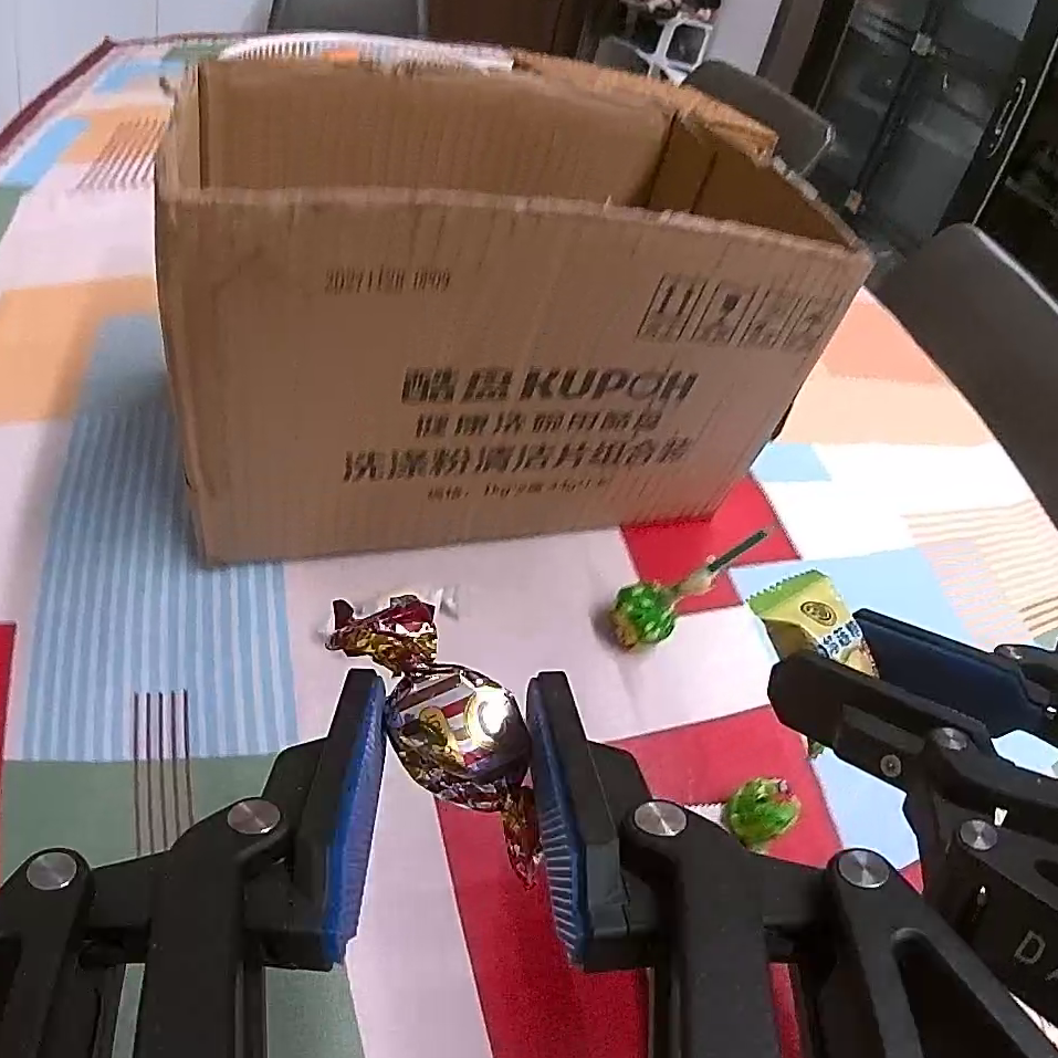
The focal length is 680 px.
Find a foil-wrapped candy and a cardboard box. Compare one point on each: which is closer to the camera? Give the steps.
Foil-wrapped candy: pixel (453, 723), depth ≈ 11.3 cm
Cardboard box: pixel (546, 294), depth ≈ 18.1 cm
Depths: 11.3 < 18.1
Closer to the camera: foil-wrapped candy
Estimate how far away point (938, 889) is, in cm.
7.3
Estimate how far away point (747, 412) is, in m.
0.248
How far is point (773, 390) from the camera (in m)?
0.241
